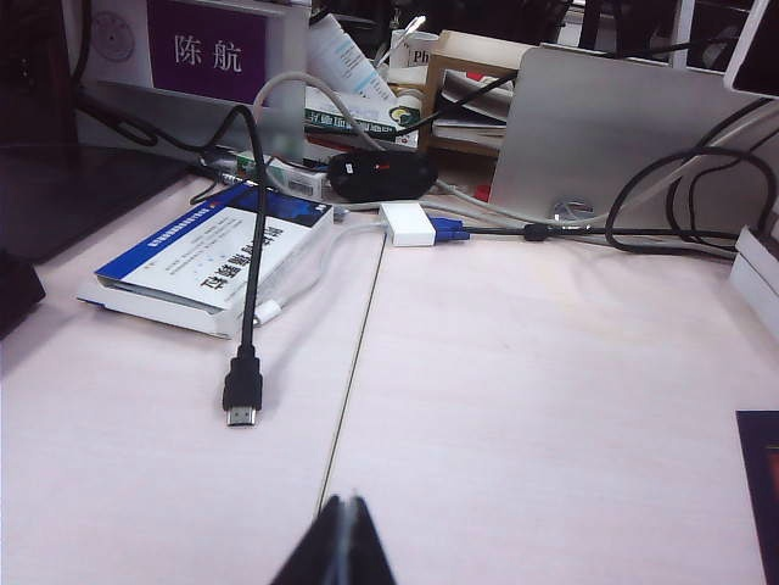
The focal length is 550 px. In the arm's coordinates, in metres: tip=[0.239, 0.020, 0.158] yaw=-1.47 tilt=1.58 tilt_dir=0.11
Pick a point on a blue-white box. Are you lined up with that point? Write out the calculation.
Blue-white box: at (208, 256)
Spot straight below the gripper: below the image
Error right in the image ≈ -0.123 m
Error up in the image ≈ 0.299 m
Image right, in the arm's axes = (cos(yaw), sin(yaw)) = (cos(-1.47), sin(-1.47)) = (0.101, -0.995)
Image up, in the arm's axes = (-sin(yaw), cos(yaw)) = (0.995, 0.101)
Move = error right × image right + error up × image up = -0.123 × (0.101, -0.995) + 0.299 × (0.995, 0.101) = (0.285, 0.153) m
Goal = tip + move = (0.239, 0.020) + (0.285, 0.153) = (0.524, 0.173) m
Length of the move = √(0.285² + 0.153²) = 0.323 m
Lined up (within 0.02 m)? 0.323 ≥ 0.02, so no
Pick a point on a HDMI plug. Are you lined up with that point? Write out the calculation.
HDMI plug: at (241, 395)
Spot straight below the gripper: below the image
Error right in the image ≈ -0.067 m
Error up in the image ≈ 0.174 m
Image right, in the arm's axes = (cos(yaw), sin(yaw)) = (cos(-1.47), sin(-1.47)) = (0.101, -0.995)
Image up, in the arm's axes = (-sin(yaw), cos(yaw)) = (0.995, 0.101)
Move = error right × image right + error up × image up = -0.067 × (0.101, -0.995) + 0.174 × (0.995, 0.101) = (0.166, 0.084) m
Goal = tip + move = (0.239, 0.020) + (0.166, 0.084) = (0.405, 0.104) m
Length of the move = √(0.166² + 0.084²) = 0.186 m
Lined up (within 0.02 m)? 0.186 ≥ 0.02, so no
